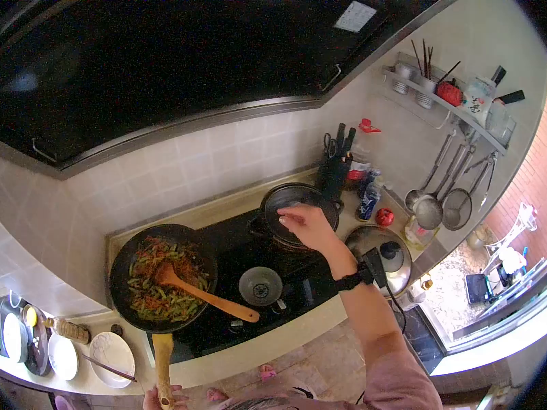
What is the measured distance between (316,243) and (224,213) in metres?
0.426

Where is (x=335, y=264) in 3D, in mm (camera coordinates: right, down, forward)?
(109, 104, 347)

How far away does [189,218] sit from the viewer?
697 millimetres

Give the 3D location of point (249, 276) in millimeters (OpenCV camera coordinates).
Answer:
(-67, 203, 570)

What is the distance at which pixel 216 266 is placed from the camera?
0.576 meters

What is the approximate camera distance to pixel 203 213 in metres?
0.713

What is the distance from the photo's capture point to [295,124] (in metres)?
0.698

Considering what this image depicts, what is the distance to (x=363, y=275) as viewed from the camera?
0.322 m

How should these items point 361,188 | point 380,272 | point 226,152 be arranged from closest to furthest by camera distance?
point 380,272 → point 226,152 → point 361,188

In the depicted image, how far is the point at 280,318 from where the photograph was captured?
53.7 cm

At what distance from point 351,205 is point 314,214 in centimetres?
49.6

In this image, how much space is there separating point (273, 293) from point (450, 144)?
27.12 inches

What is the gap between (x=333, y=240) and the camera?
1.165 feet

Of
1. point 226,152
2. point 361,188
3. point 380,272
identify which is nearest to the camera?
point 380,272

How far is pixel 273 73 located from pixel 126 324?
86.2 cm

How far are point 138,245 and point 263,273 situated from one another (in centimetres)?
40.2

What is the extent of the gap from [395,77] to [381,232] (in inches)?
22.62

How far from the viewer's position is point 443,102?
0.426m

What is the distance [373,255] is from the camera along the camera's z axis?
31.9 cm

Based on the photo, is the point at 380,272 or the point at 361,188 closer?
the point at 380,272

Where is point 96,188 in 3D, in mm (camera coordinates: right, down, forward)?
(-516, -44, 452)

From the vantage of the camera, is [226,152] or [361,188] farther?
[361,188]
